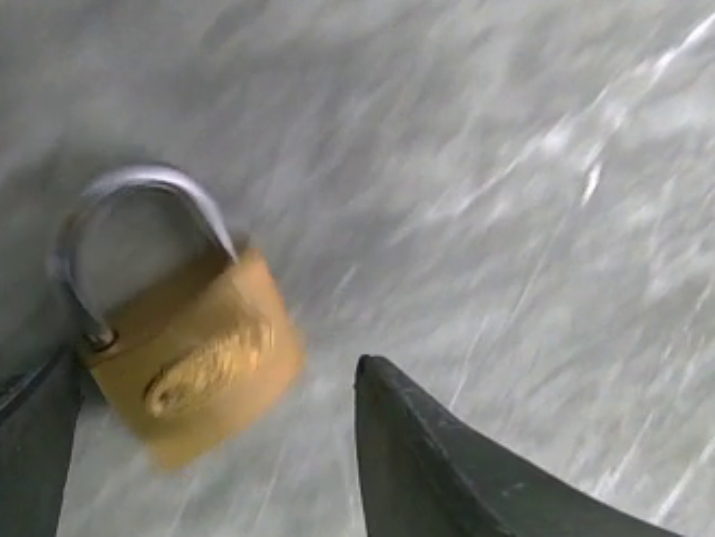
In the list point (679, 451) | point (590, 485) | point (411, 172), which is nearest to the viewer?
point (411, 172)

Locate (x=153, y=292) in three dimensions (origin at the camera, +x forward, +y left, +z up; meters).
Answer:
(0.151, 0.037, -0.004)

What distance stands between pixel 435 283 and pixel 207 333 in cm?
6.7

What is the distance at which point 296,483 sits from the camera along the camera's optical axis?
0.643 ft

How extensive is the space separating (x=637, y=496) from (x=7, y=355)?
0.227m

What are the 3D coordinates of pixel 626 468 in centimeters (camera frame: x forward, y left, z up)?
(28.4, -8.5, -6.4)

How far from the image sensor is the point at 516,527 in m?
0.078

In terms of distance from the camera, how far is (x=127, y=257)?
0.480 ft

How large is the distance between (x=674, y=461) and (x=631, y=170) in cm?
12.6

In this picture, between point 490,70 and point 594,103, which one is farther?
point 594,103

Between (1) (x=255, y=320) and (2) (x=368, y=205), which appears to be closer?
(1) (x=255, y=320)

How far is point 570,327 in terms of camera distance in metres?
0.233

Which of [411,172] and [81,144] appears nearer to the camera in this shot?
[81,144]

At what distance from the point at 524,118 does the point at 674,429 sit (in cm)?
14.8

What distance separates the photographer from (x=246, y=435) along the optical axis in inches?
7.12

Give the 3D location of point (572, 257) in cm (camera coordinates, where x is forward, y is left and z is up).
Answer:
(22.1, -5.3, 0.3)

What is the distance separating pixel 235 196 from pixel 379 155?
32 millimetres

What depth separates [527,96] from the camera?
189mm

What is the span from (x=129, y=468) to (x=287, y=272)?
5.0 centimetres

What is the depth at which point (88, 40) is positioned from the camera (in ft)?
0.418

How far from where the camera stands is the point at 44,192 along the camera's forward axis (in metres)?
0.133

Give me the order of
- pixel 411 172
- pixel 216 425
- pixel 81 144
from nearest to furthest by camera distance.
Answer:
1. pixel 81 144
2. pixel 216 425
3. pixel 411 172

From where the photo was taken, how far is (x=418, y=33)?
16.5 cm
